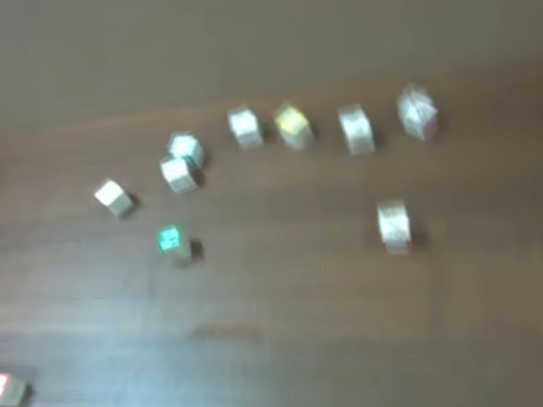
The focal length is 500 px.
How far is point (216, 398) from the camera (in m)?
0.51
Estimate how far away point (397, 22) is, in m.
0.62
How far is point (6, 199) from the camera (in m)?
0.77
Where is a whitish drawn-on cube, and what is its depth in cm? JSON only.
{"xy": [116, 201], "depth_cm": 66.5}
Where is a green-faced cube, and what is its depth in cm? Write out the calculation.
Position in the image: (175, 244)
Endpoints: (175, 225), (175, 264)
Apparent span = 264 - 225 = 39 px
Actual span ≈ 4.8 cm
Distance from the camera = focal length × actual span / apparent span = 500 × 4.8 / 39 = 61.5 cm
